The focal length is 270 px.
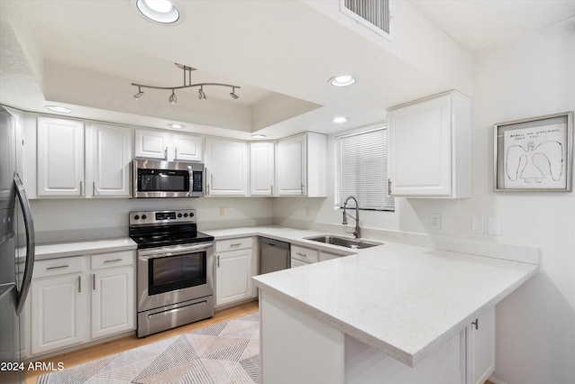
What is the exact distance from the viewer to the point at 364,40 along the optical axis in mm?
1278

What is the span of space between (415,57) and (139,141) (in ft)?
8.68

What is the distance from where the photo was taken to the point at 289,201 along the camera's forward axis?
3.95 m

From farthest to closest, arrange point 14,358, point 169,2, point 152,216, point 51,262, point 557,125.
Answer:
point 152,216
point 51,262
point 557,125
point 14,358
point 169,2

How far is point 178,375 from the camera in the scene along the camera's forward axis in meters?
2.07

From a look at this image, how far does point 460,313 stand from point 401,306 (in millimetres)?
223

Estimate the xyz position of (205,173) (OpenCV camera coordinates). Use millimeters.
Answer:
(-993, -221, 3289)

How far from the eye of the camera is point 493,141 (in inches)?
75.9

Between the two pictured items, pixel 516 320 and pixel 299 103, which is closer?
pixel 516 320

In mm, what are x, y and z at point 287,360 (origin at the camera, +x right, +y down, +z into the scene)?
(-2, 829, 1348)

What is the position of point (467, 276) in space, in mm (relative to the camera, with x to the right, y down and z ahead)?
(1029, 483, 1563)

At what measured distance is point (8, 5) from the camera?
105 cm

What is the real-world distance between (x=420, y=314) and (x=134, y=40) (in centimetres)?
174

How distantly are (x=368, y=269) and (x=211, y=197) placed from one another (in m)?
2.52

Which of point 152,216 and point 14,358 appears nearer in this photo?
point 14,358

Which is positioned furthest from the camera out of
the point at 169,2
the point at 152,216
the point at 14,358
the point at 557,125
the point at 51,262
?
the point at 152,216

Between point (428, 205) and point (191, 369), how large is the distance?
7.72 feet

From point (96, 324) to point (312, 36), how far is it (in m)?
2.86

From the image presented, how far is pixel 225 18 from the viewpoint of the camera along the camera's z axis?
1131mm

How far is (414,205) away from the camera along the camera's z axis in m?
2.47

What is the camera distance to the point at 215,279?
308cm

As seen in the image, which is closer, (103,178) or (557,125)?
(557,125)

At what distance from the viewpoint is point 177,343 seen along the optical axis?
2.50 m
